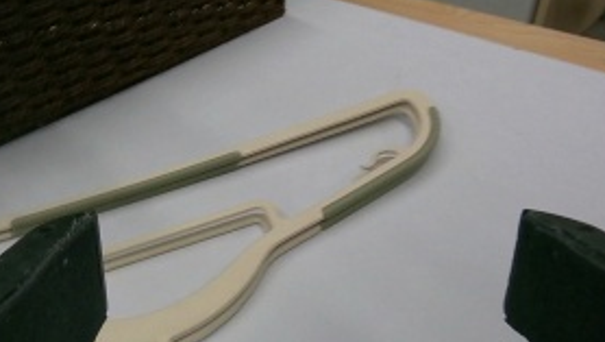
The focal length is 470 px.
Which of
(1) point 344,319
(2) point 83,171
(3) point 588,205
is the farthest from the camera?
(2) point 83,171

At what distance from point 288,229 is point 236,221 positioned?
35 millimetres

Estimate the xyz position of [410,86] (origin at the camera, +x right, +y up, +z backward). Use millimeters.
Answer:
(83, 65, -381)

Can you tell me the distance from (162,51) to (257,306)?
27.0 centimetres

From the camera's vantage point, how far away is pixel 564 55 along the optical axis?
442 millimetres

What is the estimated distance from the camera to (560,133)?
1.062 ft

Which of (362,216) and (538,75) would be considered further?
(538,75)

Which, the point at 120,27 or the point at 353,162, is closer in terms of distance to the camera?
the point at 353,162

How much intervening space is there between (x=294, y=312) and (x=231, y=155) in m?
0.122

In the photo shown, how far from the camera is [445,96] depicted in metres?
0.366

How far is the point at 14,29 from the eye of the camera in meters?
0.323

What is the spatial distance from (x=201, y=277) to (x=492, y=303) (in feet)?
0.473

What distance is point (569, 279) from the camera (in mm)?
84

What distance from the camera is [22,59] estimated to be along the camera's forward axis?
13.08 inches

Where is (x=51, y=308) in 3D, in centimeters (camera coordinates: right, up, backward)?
(-4.0, -2.2, -7.0)

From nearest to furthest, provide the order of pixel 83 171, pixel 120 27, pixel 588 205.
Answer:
pixel 588 205, pixel 83 171, pixel 120 27

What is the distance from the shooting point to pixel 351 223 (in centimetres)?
27.1

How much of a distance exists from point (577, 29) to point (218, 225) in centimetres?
175.2

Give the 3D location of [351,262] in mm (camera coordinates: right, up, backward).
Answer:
(25, -48, -249)

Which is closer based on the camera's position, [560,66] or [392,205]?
[392,205]

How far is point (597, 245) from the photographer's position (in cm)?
8.3

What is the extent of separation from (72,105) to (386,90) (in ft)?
0.820

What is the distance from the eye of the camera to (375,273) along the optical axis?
24.2cm
